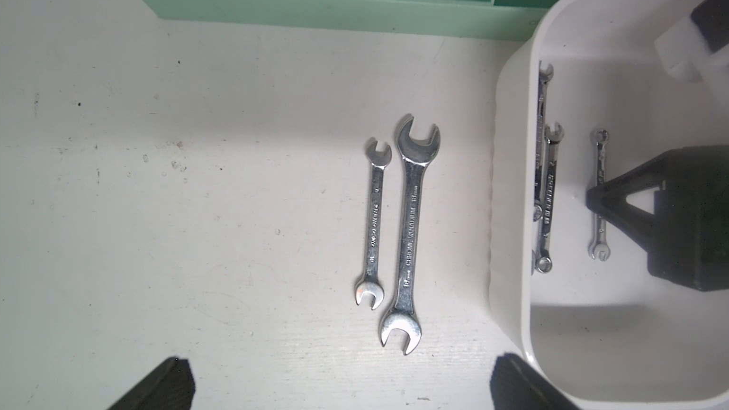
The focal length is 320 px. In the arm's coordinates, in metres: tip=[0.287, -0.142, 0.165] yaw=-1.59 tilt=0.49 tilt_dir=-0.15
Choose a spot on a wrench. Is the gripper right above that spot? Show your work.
Wrench: at (366, 287)
Going straight down, the gripper lands at: (332, 261)
Offset right in the picture ≈ 0.026 m
Offset up in the picture ≈ -0.019 m
Picture right, in the arm's axes = (cos(yaw), sin(yaw)) = (cos(-1.59), sin(-1.59)) = (-0.019, -1.000)
Picture up, in the arm's axes = (-sin(yaw), cos(yaw)) = (1.000, -0.019)
Move = offset right * picture right + offset up * picture up = 0.026 * (-0.019, -1.000) + (-0.019) * (1.000, -0.019) = (-0.019, -0.026) m
Goal = tip + move = (0.287, -0.142) + (-0.019, -0.026) = (0.268, -0.168) m
Distance to move = sqrt((-0.019)^2 + (-0.026)^2) = 0.032 m
Lined up (within 0.02 m)? 0.032 >= 0.02, so no
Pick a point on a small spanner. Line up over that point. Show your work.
Small spanner: at (553, 135)
Going straight down, the gripper lands at: (332, 261)
Offset right in the picture ≈ 0.179 m
Offset up in the picture ≈ 0.093 m
Picture right, in the arm's axes = (cos(yaw), sin(yaw)) = (cos(-1.59), sin(-1.59)) = (-0.019, -1.000)
Picture up, in the arm's axes = (-sin(yaw), cos(yaw)) = (1.000, -0.019)
Move = offset right * picture right + offset up * picture up = 0.179 * (-0.019, -1.000) + 0.093 * (1.000, -0.019) = (0.090, -0.181) m
Goal = tip + move = (0.287, -0.142) + (0.090, -0.181) = (0.377, -0.323) m
Distance to move = sqrt(0.090^2 + (-0.181)^2) = 0.202 m
Lined up before the move (within 0.02 m)? 0.202 >= 0.02, so no
